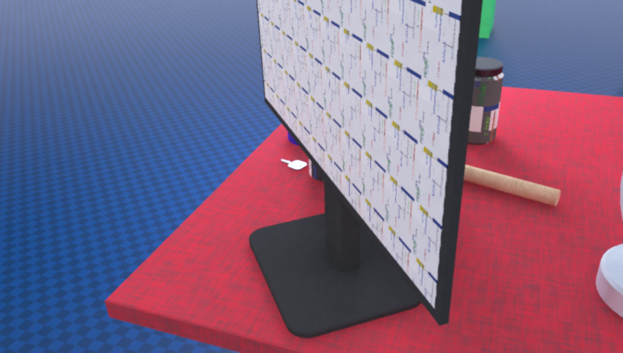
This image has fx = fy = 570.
Operator: Of the monitor located at [373, 149] and the key located at [295, 165], is the latter farther from the camera?
Robot: Yep.
Operator: How far apart, point to point, are the jar located at [485, 101] and the monitor located at [373, 149]?
Robot: 0.536 m.
Operator: For the jar located at [485, 101] and point [73, 120], whose distance to the camera is larger?
Robot: Point [73, 120].
Operator: Between point [427, 204] and the key located at [295, 165], what's the distance?
Robot: 0.558 m.
Operator: Compared with point [427, 204], is point [258, 243] closer to the camera?
Robot: Nope.
Operator: What's the depth of point [480, 346] in this frame?
Robot: 0.611 m.
Operator: How far from the camera would you say point [491, 19] is?
Robot: 3.699 m.
